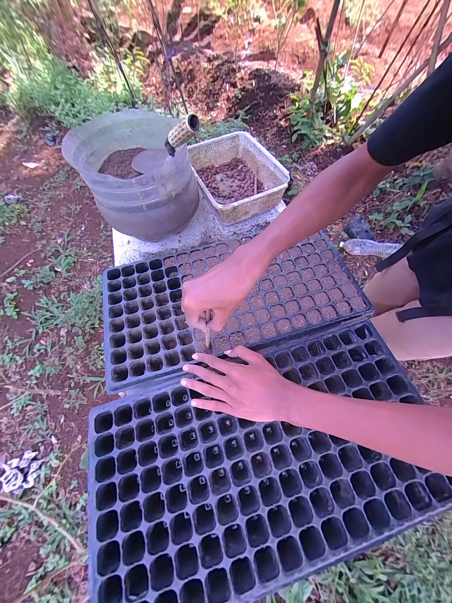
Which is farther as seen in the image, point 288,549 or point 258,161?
point 258,161

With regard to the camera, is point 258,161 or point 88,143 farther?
point 258,161

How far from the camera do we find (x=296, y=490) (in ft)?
0.97

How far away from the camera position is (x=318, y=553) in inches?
10.38

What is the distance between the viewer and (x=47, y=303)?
49.89 inches

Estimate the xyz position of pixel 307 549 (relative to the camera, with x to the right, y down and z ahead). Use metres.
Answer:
(0.104, 0.317, 0.267)

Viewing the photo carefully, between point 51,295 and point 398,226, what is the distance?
2.14 metres

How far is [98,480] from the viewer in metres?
0.31

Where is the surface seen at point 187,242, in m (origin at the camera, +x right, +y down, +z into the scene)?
(-0.103, -0.158, 0.563)

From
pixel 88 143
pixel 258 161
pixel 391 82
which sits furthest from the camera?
pixel 391 82

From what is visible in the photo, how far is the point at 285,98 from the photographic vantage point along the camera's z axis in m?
1.91

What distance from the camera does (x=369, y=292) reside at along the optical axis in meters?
0.62

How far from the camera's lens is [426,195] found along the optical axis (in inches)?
49.29

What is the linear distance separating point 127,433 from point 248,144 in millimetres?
787

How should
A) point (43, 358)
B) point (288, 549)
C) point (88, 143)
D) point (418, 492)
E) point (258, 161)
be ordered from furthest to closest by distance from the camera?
1. point (43, 358)
2. point (258, 161)
3. point (88, 143)
4. point (418, 492)
5. point (288, 549)

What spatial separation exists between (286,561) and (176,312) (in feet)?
1.28

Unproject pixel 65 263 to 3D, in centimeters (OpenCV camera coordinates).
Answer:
(-109.6, -26.0, 142.4)

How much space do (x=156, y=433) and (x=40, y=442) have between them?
1156mm

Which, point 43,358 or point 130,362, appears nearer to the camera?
point 130,362

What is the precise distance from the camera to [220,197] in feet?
2.04

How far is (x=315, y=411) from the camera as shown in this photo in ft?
0.92

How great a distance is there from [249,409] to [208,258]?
31.9cm

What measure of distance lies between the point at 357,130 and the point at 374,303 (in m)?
1.80
